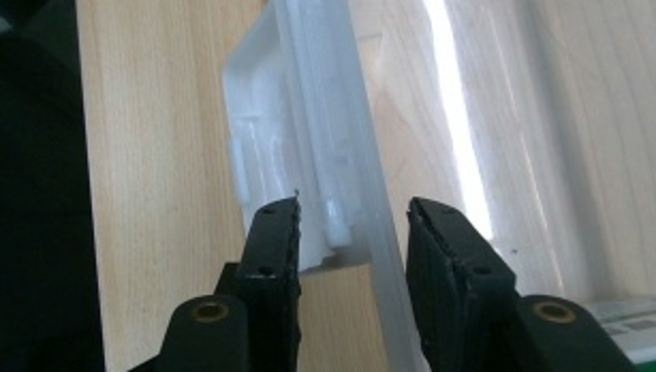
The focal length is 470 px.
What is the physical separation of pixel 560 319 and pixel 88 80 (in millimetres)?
208

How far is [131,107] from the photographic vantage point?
0.659ft

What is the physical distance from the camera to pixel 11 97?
0.217m

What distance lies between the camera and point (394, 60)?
0.194 metres

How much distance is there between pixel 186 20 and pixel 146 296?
121 millimetres

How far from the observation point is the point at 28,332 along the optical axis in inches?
7.42

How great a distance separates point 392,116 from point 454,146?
2.7 cm

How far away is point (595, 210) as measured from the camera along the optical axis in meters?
0.175

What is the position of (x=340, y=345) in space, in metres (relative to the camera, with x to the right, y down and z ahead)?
(0.005, 0.061, 0.174)

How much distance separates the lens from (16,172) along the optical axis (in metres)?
0.203

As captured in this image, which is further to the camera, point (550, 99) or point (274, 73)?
point (550, 99)

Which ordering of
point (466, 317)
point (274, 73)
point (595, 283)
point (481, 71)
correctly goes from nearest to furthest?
point (466, 317)
point (274, 73)
point (595, 283)
point (481, 71)

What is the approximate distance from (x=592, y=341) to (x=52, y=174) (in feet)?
0.729

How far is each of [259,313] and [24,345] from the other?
0.169 m

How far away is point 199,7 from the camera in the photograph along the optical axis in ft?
0.682

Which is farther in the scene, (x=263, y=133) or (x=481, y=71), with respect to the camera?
(x=481, y=71)

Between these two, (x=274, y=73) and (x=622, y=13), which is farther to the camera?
(x=622, y=13)

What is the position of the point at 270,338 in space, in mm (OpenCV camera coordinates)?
(-9, 25, 75)

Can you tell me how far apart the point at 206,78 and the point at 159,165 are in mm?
43

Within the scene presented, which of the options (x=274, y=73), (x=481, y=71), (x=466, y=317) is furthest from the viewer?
(x=481, y=71)

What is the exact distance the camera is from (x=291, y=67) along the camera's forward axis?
0.094m

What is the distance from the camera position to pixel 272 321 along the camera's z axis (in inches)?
2.93

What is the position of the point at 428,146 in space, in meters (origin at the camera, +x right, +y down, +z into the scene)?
(0.040, -0.015, 0.186)
